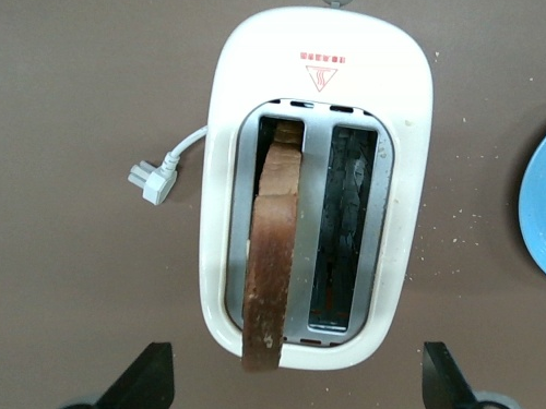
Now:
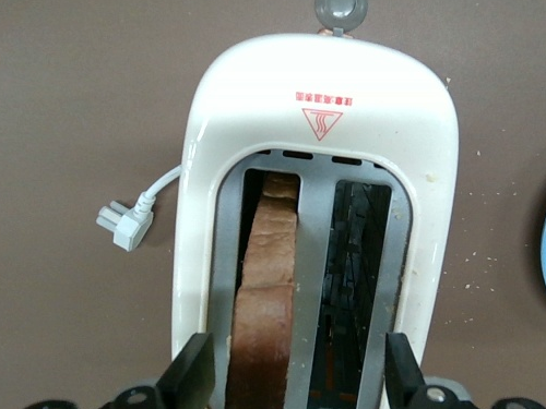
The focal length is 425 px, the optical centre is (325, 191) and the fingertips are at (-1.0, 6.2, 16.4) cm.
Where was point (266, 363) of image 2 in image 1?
[278, 244]
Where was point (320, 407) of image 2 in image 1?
[320, 320]
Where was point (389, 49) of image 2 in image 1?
[375, 18]
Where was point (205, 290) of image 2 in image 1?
[227, 216]
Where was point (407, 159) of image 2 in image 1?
[390, 107]
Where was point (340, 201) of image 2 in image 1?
[336, 148]
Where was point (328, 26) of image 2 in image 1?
[327, 1]
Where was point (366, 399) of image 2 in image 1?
[357, 311]
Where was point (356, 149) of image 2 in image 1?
[349, 99]
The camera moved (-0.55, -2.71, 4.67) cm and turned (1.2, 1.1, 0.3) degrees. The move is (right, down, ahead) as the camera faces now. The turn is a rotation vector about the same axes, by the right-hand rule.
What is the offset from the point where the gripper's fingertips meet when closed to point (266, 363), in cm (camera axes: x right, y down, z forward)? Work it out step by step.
Match in image 1: (278, 244)
Lens distortion: small
Corrected for the turn = (278, 244) rotated by (-1.2, -1.1, -0.3) degrees = (270, 253)
Parallax in y = 253 − 363 = -110 px
Pixels from centre = 253 − 191 = 62 px
Depth = (focal length × move down − pixels from centre × move ahead) / parallax = (425 × (-2.71) − 62 × 4.67) / (-110) = (-1151.75 − 289.54) / (-110) = -1441.29 / (-110) = 13.1 cm
Right of the camera = (x − centre x) × depth / focal length = (266 − 325) × 13.1 / 425 = -1.8 cm
Down from the camera = (y − centre y) × depth / focal length = (363 − 191) × 13.1 / 425 = 5.3 cm
From the fingertips = (right, down, depth) − fingertips = (-1.8, 5.3, 13.1) − (-1.0, 6.2, 16.4) = (-0.8, -0.9, -3.3) cm
If I closed now, would that point be between the fingertips? maybe
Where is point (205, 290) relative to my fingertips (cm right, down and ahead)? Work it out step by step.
Match in image 1: (227, 216)
Lens distortion: small
Corrected for the turn = (227, 216) rotated by (-1.2, -1.1, -0.3) degrees = (218, 226)
Parallax in y = 226 − 290 = -64 px
Pixels from centre = 226 − 191 = 35 px
Depth = (focal length × move down − pixels from centre × move ahead) / parallax = (425 × (-2.71) − 35 × 4.67) / (-64) = (-1151.75 − 163.45) / (-64) = -1315.2 / (-64) = 20.6 cm
Right of the camera = (x − centre x) × depth / focal length = (205 − 325) × 20.6 / 425 = -5.8 cm
Down from the camera = (y − centre y) × depth / focal length = (290 − 191) × 20.6 / 425 = 4.8 cm
From the fingertips = (right, down, depth) − fingertips = (-5.8, 4.8, 20.6) − (-1.0, 6.2, 16.4) = (-4.8, -1.4, 4.2) cm
If I closed now, would that point be between the fingertips? no
